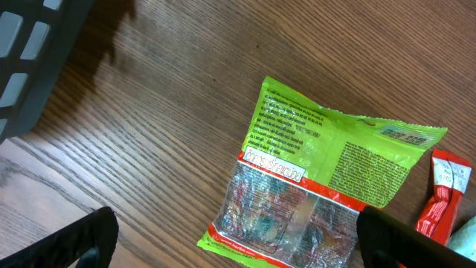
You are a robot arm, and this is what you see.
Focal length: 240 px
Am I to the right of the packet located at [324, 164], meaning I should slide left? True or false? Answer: false
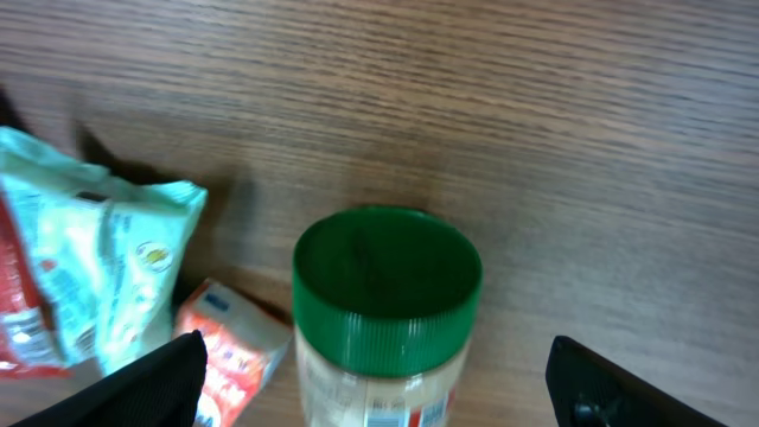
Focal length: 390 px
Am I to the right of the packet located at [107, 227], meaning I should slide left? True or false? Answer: true
